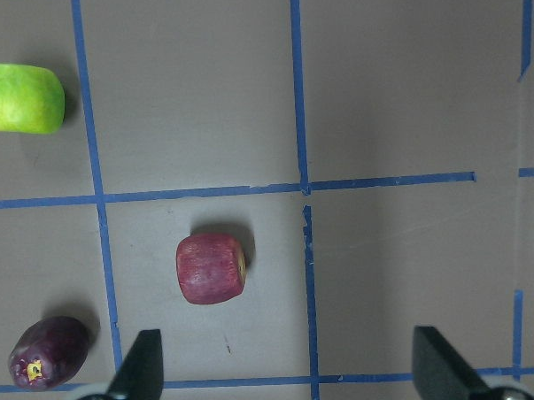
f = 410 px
<question>For a vector drawn from the green apple located at <21, 99> to the red apple located at <210, 258> in image coordinates, does its horizontal component point right or left?</question>
<answer>right</answer>
<question>Would a gripper starting at the left edge of the image have less or more risk of hitting the green apple located at <21, 99> than one at the right edge?</question>
<answer>more</answer>
